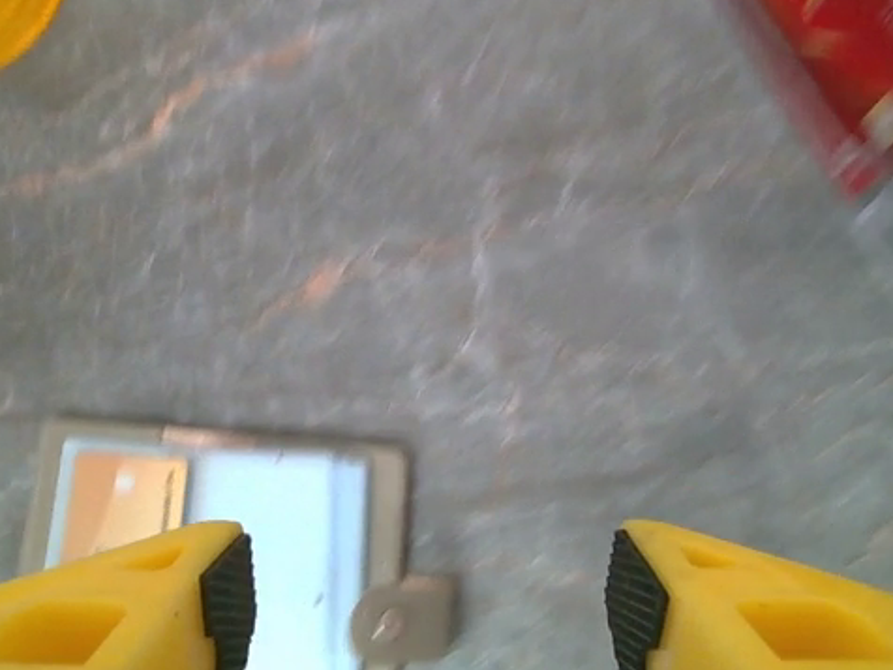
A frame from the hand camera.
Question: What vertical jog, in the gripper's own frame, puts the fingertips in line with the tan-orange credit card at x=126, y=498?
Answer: 122 mm down

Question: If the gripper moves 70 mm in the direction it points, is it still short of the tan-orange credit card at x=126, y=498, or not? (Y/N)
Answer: Y

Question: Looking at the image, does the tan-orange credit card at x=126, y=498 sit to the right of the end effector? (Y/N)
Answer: N

